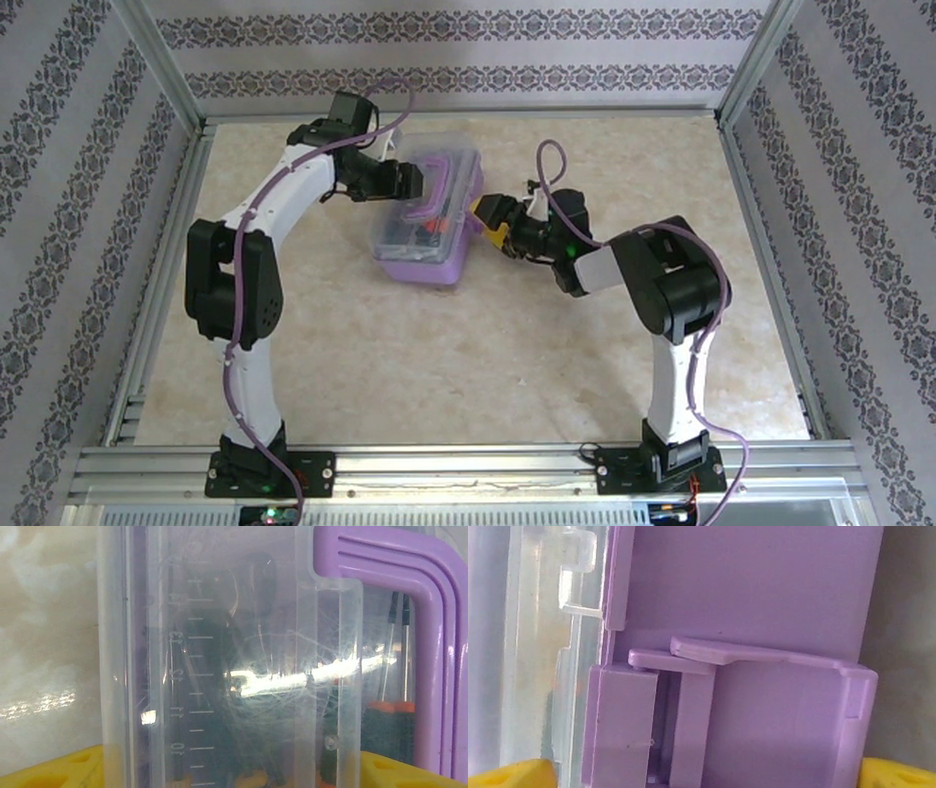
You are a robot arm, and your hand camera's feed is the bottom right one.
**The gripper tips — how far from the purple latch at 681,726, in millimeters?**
18 millimeters

